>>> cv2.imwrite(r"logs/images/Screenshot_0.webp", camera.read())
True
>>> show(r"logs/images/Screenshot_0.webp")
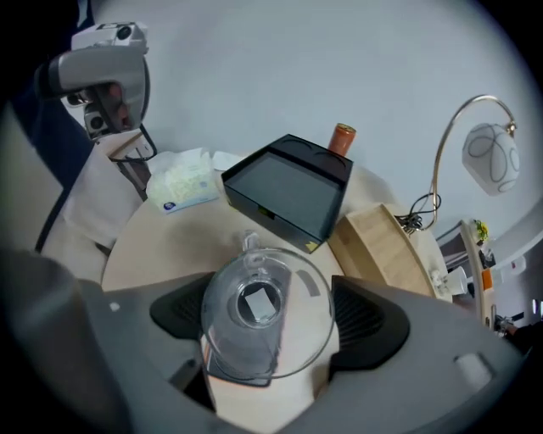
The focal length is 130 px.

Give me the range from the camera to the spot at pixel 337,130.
27.6 cm
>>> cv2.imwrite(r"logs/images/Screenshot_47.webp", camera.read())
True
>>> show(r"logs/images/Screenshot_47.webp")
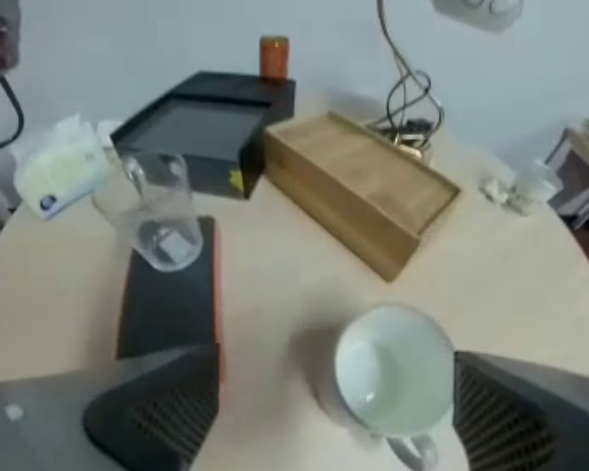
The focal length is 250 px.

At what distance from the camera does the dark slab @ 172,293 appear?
21.9 cm
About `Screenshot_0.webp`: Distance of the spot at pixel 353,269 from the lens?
18.4 cm
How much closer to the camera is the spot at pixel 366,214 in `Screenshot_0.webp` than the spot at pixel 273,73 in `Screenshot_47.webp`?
24.2 cm
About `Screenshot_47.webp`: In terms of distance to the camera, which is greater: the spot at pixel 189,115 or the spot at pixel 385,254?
The spot at pixel 189,115
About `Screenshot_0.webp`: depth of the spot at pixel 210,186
23.6 cm
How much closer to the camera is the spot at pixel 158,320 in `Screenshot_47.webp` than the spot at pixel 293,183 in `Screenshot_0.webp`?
3.5 cm
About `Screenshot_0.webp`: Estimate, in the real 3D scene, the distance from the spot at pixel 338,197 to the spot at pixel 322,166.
7.8 cm
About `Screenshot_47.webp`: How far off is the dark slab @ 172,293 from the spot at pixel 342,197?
18.8 cm
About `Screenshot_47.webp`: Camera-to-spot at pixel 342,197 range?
25.7 cm
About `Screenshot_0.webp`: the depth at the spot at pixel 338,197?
22.7 cm
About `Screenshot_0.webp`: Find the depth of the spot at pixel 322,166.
25.5 cm
